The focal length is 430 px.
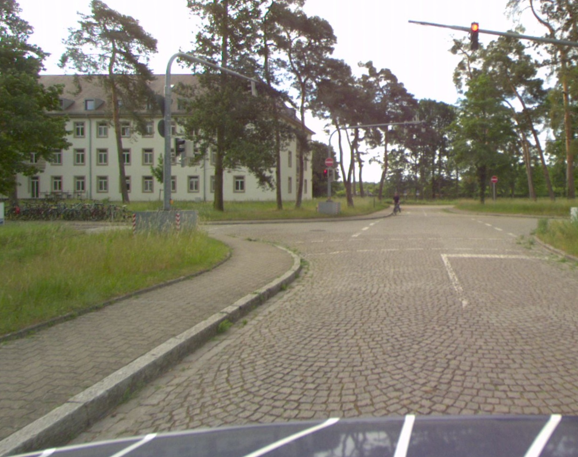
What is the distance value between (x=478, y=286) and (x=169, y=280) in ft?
17.9

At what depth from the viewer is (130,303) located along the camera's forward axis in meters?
7.06

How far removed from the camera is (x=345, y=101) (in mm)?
34565

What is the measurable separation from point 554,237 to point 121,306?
11879 millimetres

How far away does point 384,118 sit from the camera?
35000 mm

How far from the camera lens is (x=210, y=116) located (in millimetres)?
29589

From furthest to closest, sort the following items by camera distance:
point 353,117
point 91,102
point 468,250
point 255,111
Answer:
point 91,102 → point 353,117 → point 255,111 → point 468,250

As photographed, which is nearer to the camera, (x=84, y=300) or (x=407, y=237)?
(x=84, y=300)

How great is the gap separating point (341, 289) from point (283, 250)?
6.83 m

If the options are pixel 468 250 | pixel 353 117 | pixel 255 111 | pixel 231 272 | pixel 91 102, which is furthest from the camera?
pixel 91 102

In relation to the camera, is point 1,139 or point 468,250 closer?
point 468,250

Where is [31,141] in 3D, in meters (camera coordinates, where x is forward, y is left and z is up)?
(32.56, 15.27, 5.64)

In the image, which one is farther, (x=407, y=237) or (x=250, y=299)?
(x=407, y=237)

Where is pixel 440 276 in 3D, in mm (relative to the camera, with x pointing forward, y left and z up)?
(8389, -3095, -1000)

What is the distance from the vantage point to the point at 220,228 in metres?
23.5

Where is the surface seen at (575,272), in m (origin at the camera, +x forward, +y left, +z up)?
(8.35, -6.33, -1.04)

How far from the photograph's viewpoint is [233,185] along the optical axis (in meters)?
58.8

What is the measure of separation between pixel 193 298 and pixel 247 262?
12.7ft

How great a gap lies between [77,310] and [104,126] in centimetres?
6192

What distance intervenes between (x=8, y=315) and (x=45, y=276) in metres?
2.61

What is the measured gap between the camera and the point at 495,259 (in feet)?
33.2

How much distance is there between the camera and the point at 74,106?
65609mm

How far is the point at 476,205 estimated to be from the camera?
4063 centimetres
